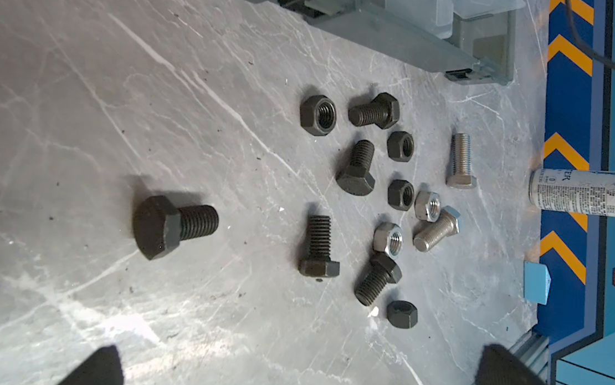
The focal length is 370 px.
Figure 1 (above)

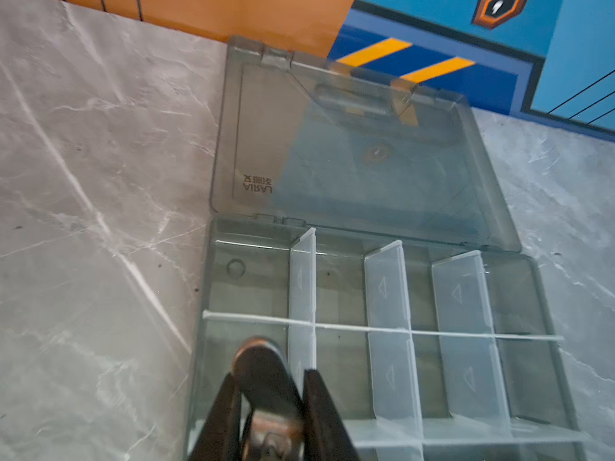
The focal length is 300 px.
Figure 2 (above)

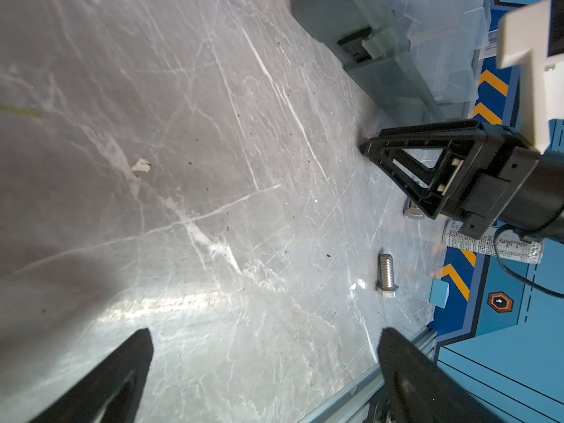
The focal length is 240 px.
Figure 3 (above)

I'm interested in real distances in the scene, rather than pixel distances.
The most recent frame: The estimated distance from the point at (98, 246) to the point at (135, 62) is 7.6 centimeters.
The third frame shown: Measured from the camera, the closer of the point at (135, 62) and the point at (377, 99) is the point at (135, 62).
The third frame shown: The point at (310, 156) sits 19.0 centimeters from the camera.
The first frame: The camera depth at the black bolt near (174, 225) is 15.1 centimeters.
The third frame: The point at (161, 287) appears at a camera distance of 12.0 centimeters.
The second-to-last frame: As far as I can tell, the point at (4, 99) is 22.0 centimeters from the camera.
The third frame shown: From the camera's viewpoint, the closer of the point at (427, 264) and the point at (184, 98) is the point at (184, 98).
